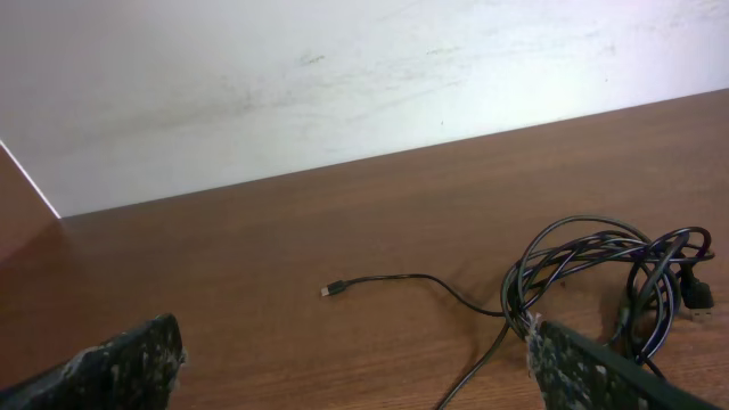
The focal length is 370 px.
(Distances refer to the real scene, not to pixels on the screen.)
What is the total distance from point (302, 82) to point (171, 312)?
1.210 ft

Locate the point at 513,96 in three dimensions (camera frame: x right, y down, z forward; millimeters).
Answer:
(236, -175, 587)

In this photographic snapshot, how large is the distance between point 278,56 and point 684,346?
0.556 m

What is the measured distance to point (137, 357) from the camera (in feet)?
0.249

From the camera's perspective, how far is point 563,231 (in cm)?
37.0

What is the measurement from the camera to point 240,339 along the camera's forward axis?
1.070ft

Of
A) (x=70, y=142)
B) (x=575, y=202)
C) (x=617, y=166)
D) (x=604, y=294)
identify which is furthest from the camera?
(x=70, y=142)

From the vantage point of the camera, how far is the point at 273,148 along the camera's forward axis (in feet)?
2.019

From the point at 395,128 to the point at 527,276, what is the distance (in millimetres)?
363

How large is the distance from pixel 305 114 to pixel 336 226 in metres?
0.225

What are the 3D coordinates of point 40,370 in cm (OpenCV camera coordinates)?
(-30.0, 15.2, 33.9)

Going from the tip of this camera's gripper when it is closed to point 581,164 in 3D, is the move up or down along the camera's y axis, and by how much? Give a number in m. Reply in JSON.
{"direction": "up", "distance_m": 0.087}

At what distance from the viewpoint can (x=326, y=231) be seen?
0.450 m

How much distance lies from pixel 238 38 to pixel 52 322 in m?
0.424

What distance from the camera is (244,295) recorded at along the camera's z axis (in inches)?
14.84

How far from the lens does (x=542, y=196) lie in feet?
1.411

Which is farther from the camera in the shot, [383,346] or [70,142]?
[70,142]

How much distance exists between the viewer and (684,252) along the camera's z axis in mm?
317

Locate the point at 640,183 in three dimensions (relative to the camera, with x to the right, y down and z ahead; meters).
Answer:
(0.311, -0.025, 0.414)

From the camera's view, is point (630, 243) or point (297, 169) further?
point (297, 169)

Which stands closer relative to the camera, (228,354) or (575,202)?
(228,354)

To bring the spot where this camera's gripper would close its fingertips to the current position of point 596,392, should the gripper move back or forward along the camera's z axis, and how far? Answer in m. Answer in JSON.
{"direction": "back", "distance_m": 0.021}

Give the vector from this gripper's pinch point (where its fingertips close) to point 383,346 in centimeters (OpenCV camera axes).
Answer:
(1.5, 7.8, 19.8)

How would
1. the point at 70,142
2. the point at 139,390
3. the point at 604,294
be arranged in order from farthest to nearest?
the point at 70,142 → the point at 604,294 → the point at 139,390

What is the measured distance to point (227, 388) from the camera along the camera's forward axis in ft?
0.936

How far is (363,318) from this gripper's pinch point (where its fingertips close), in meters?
0.235

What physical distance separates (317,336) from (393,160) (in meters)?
0.346
